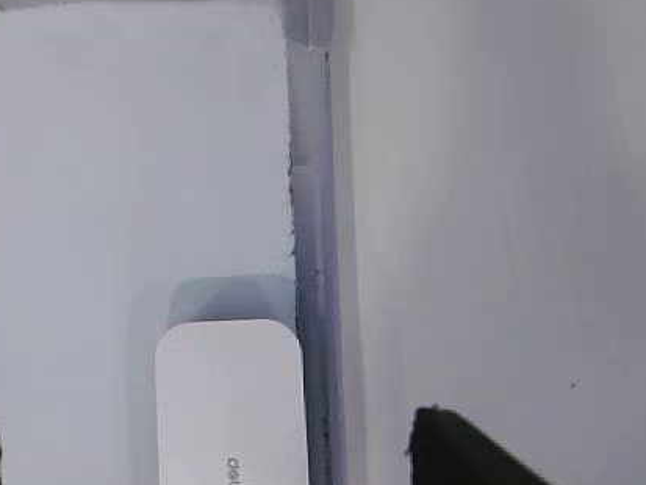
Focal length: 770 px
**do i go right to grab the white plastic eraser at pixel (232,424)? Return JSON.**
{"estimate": true}

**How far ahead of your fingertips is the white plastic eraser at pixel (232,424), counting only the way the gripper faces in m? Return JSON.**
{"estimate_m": 0.183}

